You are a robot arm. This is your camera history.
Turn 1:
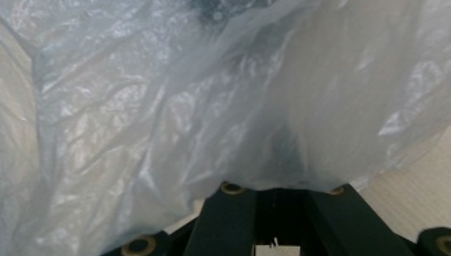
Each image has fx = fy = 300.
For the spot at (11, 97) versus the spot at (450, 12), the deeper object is the spot at (11, 97).
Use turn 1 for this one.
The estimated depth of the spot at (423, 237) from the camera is 5.9 centimetres.
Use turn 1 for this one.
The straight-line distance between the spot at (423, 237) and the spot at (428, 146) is 6.9 centimetres.
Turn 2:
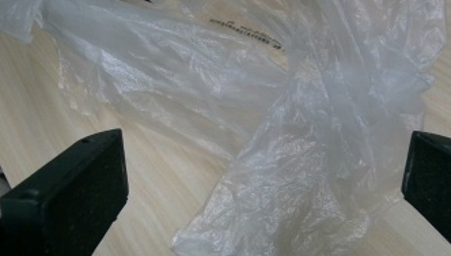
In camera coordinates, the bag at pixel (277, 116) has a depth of 20.8 centimetres.
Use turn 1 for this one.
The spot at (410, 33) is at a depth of 11.0 centimetres.
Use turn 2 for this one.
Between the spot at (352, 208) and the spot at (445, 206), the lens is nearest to the spot at (445, 206).
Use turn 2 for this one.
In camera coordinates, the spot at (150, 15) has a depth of 22.2 centimetres.
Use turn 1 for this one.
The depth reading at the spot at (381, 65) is 10.5 centimetres.
